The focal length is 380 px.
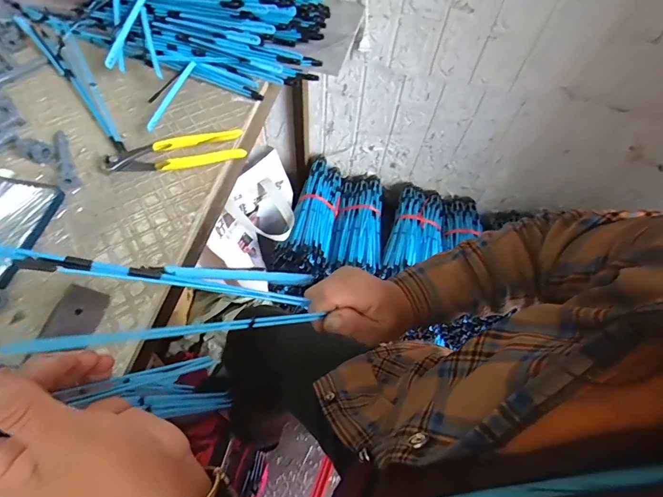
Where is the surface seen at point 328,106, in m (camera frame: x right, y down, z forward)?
(-0.008, -0.322, 0.864)

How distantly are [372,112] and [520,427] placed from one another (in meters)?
0.761

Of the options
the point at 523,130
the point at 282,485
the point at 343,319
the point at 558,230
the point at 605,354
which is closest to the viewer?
the point at 605,354

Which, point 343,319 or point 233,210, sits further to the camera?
point 233,210

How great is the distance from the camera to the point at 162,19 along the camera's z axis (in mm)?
551

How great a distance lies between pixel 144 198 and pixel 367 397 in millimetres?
355

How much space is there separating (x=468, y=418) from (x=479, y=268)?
171 mm

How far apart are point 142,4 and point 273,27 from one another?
19.1 cm

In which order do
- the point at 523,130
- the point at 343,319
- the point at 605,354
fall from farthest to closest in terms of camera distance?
the point at 523,130 > the point at 343,319 > the point at 605,354

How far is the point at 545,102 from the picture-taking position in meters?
0.713

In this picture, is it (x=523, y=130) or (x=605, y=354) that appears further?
(x=523, y=130)

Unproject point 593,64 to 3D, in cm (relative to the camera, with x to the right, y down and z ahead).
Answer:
(43.4, -30.5, 63.2)

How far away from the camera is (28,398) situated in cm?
18.6

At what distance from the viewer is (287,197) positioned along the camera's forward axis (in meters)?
0.890

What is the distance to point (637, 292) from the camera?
216 millimetres

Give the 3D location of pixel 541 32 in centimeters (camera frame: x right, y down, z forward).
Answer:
(32.3, -33.3, 58.7)

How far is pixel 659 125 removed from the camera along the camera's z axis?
2.371 feet

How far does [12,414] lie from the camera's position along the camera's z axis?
18.1 cm

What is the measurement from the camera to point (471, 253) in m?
0.387

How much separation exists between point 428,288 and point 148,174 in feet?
1.164

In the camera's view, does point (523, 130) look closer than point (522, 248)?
No

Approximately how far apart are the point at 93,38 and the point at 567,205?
0.993 m

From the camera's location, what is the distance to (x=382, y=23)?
68.2 cm
